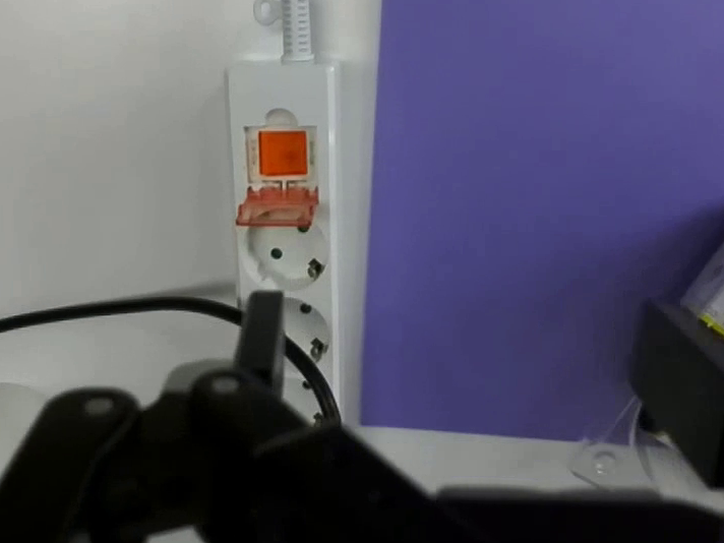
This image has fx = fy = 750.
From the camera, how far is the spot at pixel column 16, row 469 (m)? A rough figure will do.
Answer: 0.10 meters
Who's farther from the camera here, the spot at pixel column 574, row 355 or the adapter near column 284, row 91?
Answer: The spot at pixel column 574, row 355
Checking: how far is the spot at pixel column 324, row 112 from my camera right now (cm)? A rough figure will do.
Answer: 32 centimeters
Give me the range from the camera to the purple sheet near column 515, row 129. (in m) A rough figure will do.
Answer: 0.36 meters
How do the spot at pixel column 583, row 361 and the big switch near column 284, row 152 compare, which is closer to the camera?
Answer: The big switch near column 284, row 152
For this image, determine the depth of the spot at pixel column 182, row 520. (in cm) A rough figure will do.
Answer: 12 centimeters
